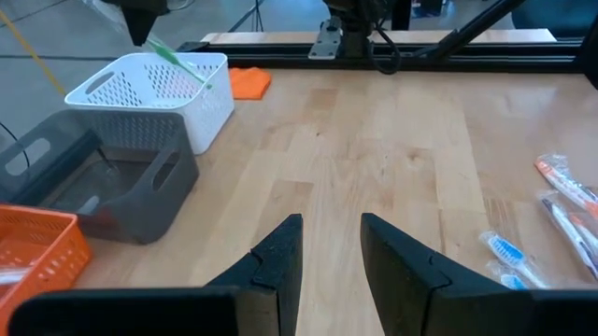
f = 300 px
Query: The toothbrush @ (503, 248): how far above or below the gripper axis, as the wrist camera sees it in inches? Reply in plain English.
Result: Aligning the fingers with the toothbrush @ (503, 248), as seen in the wrist camera, takes a vertical move of 3.8 inches down.
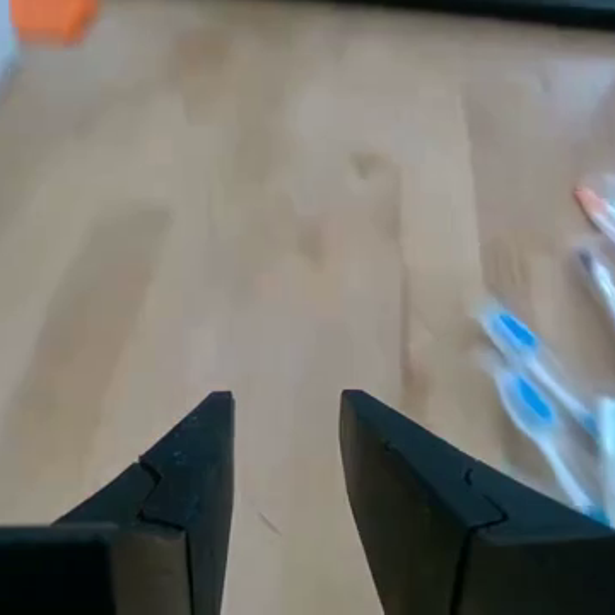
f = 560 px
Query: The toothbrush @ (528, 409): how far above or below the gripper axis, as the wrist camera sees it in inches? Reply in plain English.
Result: Aligning the fingers with the toothbrush @ (528, 409), as seen in the wrist camera, takes a vertical move of 2.8 inches down.
